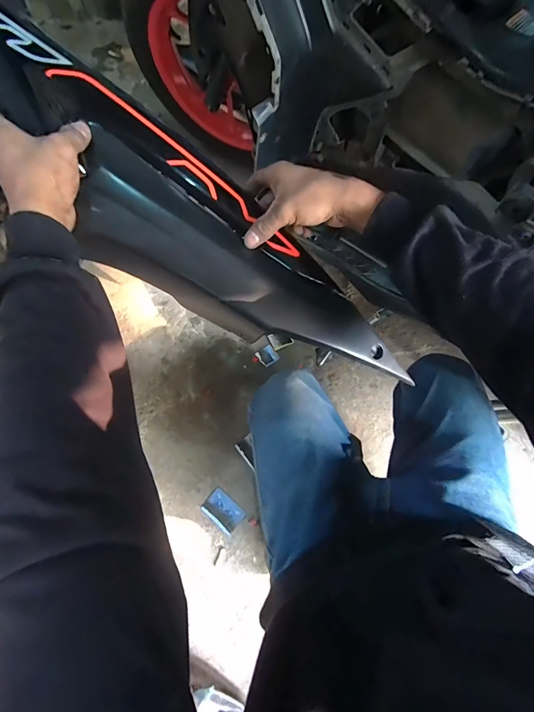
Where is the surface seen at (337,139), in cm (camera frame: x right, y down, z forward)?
(12.3, -37.9, 60.1)

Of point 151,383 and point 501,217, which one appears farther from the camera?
point 151,383

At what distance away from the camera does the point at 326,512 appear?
0.497 m

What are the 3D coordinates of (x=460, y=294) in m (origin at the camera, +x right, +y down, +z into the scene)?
(0.167, -0.053, 0.295)

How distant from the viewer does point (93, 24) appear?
4.008 ft

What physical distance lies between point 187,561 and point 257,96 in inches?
35.50

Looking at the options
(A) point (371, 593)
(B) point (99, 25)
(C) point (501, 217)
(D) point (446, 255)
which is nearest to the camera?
(D) point (446, 255)

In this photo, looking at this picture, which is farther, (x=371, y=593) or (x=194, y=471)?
(x=194, y=471)

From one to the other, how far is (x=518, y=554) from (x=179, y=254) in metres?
0.537

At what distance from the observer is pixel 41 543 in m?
0.187

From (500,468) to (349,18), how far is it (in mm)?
663

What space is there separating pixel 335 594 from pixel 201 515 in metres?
0.482

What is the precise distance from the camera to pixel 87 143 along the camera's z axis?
1.086 feet

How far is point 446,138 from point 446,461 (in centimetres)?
48.9

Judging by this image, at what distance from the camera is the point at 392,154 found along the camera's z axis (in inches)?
22.12

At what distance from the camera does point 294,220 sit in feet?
1.184

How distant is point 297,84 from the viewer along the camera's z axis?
1.612 feet

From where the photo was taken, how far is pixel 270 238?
399mm

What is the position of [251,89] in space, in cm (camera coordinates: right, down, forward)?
(-2.7, -44.8, 57.7)

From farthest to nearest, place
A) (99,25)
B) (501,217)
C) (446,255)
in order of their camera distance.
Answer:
(99,25), (501,217), (446,255)

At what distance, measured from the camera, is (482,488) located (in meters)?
0.509

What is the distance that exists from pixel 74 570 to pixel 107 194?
327mm

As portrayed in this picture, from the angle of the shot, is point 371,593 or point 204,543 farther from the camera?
point 204,543
